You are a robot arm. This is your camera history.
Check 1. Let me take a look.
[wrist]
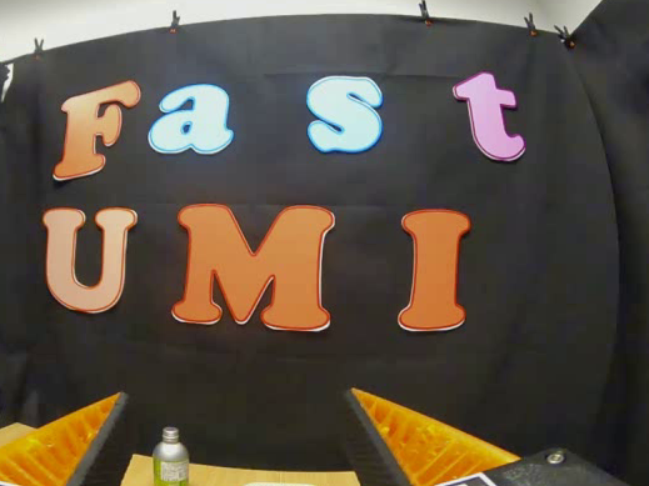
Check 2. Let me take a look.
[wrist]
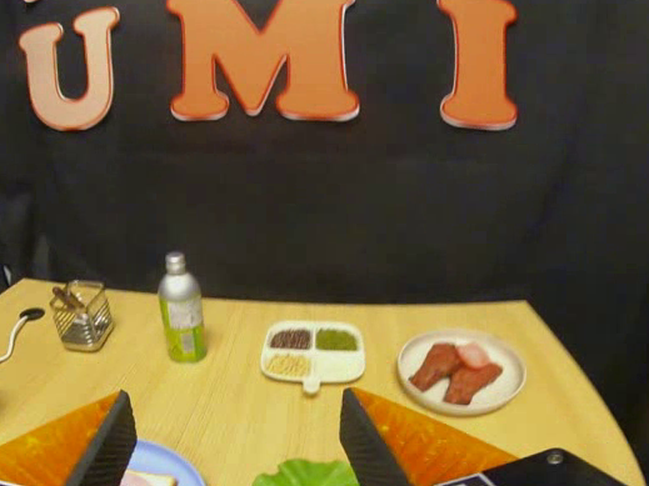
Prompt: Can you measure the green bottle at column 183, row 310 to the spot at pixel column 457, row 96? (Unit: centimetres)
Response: 66.2

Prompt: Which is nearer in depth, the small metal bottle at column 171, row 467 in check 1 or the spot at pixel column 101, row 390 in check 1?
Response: small metal bottle at column 171, row 467 in check 1

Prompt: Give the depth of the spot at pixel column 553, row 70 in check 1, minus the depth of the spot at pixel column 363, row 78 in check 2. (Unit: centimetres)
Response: 35.1

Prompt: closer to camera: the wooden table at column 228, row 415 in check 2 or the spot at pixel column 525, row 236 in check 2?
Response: wooden table at column 228, row 415 in check 2

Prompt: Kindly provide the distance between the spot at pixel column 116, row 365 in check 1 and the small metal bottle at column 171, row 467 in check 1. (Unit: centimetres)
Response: 47.2

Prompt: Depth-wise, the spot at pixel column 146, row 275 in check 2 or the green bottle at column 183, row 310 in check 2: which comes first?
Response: green bottle at column 183, row 310 in check 2

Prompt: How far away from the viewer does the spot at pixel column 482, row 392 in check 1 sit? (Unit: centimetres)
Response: 93.0

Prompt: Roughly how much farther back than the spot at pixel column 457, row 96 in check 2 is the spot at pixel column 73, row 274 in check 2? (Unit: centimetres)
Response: 29.3

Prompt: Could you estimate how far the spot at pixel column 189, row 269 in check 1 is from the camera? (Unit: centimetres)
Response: 96.0

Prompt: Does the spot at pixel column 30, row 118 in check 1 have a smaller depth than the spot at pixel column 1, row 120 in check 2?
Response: No.

